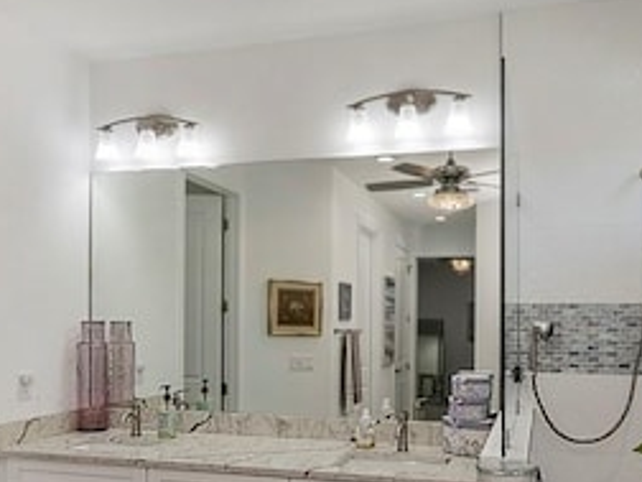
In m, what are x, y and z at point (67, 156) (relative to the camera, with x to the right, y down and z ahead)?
(-1.19, -0.36, 3.26)

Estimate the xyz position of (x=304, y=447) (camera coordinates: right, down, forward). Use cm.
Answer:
(-7, 90, 270)

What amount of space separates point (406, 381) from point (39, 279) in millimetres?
1701

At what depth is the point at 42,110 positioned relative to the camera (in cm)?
313

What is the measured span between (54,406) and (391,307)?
1623 millimetres

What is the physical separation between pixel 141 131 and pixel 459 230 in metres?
1.63

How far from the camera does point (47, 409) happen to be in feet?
9.68

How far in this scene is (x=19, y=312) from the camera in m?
2.85

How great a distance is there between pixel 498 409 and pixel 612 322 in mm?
571

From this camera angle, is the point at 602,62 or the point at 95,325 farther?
the point at 95,325

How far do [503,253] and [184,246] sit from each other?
1543mm

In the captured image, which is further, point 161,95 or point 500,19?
point 161,95

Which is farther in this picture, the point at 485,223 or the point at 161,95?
the point at 161,95

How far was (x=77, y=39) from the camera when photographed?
3197 millimetres

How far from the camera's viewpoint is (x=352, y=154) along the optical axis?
2.98m

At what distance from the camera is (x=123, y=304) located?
327 cm

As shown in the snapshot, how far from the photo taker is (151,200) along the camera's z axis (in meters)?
3.32

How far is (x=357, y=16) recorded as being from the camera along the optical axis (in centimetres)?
287

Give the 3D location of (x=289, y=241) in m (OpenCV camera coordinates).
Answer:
(-0.14, 0.03, 3.06)

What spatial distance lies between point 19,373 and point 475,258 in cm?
201

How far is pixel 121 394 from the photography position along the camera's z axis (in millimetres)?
3179
